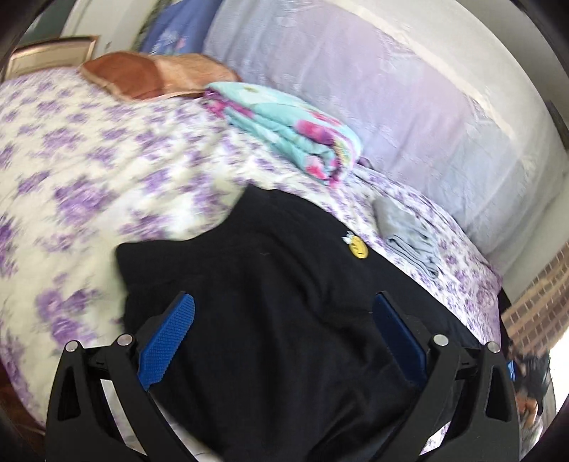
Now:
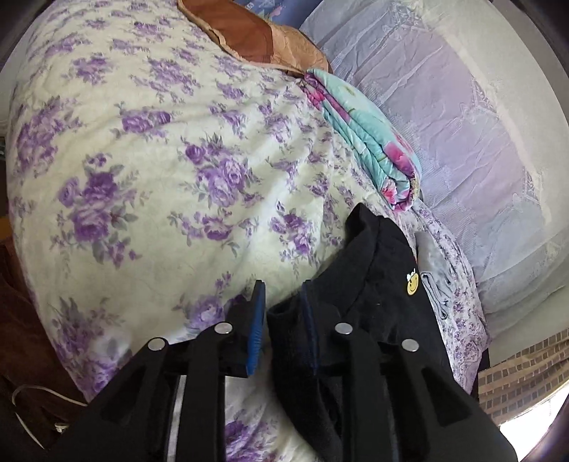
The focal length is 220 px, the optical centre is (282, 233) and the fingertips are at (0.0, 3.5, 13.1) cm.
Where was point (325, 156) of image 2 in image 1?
[209, 156]
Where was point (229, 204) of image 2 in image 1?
[84, 222]
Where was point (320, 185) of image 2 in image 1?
[194, 182]
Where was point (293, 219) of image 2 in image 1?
[147, 219]
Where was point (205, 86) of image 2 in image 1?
[89, 138]
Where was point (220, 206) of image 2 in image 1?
[76, 225]
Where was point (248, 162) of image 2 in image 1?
[109, 186]
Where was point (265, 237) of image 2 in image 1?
[110, 240]
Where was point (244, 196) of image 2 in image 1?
[100, 212]
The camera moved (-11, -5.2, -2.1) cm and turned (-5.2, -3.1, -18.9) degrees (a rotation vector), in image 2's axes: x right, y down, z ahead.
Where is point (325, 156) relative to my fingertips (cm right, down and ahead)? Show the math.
Match in image 1: (209, 156)
Lens distortion: too large to triangulate
Depth by eye ≈ 31.2 cm
Right of the camera ≈ 6.4 cm
Down from the camera ≈ -11.6 cm
From the fingertips = (right, down, depth) - fingertips = (6.4, -11.6, 31.2) - (0.0, 3.5, 13.1) = (6.4, -15.1, 18.1) cm
Would the fingertips close on that exact spot? no
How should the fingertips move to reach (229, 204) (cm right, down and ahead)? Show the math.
Match in image 1: (84, 222)
Lens distortion: too large to triangulate
Depth by eye ≈ 15.3 cm
Right of the camera = (x - centre x) · depth / focal length = (229 - 282) · 15.3 / 220 = -3.7 cm
Down from the camera = (y - centre y) · depth / focal length = (204 - 233) · 15.3 / 220 = -2.0 cm
From the fingertips = (right, down, depth) - fingertips = (-3.7, -2.0, 15.3) - (0.0, 3.5, 13.1) = (-3.7, -5.5, 2.2) cm
Would the fingertips close on that exact spot? no
